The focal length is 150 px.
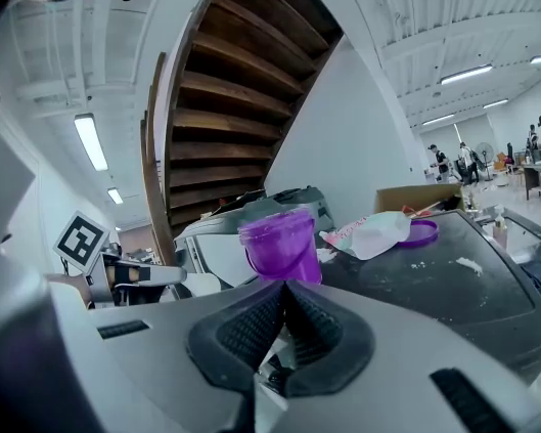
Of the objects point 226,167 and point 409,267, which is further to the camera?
point 226,167

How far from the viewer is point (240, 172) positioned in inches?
70.93

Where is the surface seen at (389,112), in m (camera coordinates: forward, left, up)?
(0.918, -1.009, 0.904)

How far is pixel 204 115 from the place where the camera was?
1.05 metres

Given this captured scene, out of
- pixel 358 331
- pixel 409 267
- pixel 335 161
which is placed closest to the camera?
pixel 358 331

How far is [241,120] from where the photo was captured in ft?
4.26

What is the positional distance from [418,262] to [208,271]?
777 mm

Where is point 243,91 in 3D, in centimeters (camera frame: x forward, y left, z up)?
(105.0, 25.0, 102.5)

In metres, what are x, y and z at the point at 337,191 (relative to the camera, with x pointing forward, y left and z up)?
(1.443, -0.681, 0.246)

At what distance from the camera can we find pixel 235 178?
1782 mm

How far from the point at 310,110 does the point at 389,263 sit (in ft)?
5.42

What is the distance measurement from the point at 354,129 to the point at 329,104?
36.2cm

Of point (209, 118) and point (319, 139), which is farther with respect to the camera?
point (319, 139)

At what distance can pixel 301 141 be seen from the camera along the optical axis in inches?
61.03

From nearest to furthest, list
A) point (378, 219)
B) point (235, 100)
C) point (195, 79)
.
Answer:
point (378, 219) < point (195, 79) < point (235, 100)

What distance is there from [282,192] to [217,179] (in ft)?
2.50

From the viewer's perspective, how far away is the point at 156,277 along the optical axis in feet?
0.64

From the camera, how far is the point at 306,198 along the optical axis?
3.998 feet

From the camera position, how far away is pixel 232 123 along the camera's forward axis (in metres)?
1.23

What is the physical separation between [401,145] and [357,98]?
23.51 inches

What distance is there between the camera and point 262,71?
93.4 cm

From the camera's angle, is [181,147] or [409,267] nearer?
[409,267]

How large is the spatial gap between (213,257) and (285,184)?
4.567ft
